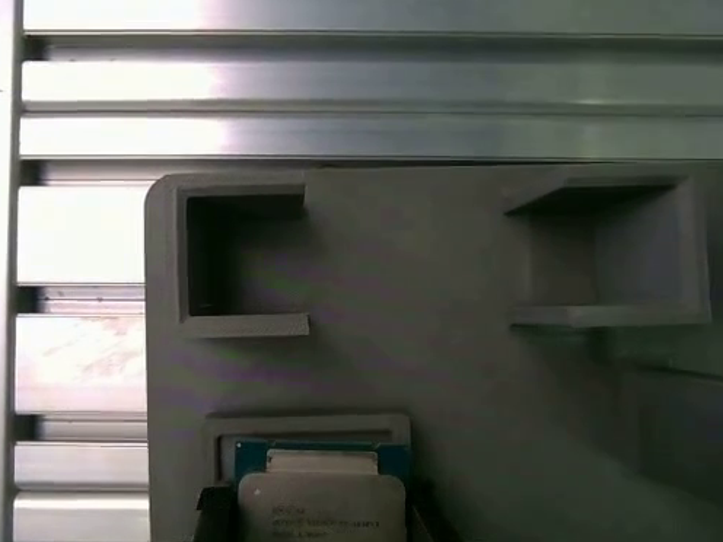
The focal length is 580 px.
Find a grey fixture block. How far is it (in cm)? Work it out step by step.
Pixel: (615, 232)
Endpoints: (526, 251), (706, 240)
Apparent span = √((706 − 526)² + (251 − 240)²) = 180 px
Real span ≈ 4.6 cm
Depth = focal length × real span / apparent span = 580 × 4.6 / 180 = 14.8 cm
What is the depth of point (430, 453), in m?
0.17
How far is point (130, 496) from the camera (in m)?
0.18
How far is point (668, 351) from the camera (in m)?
0.17
